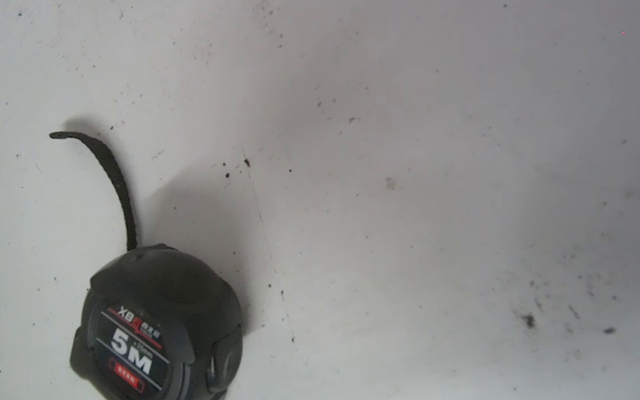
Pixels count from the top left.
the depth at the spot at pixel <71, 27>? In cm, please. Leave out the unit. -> 21.3
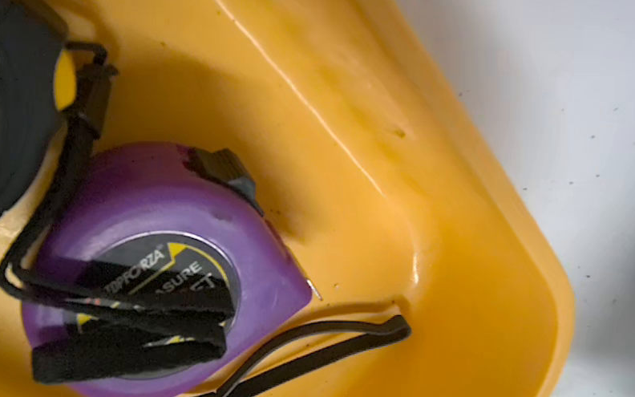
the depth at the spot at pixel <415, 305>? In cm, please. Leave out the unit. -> 21.3
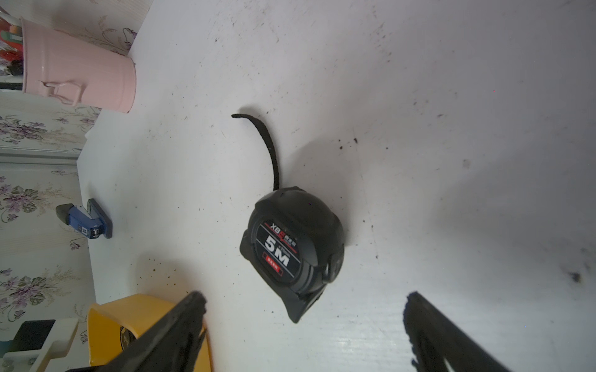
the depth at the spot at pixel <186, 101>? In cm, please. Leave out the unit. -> 26.6
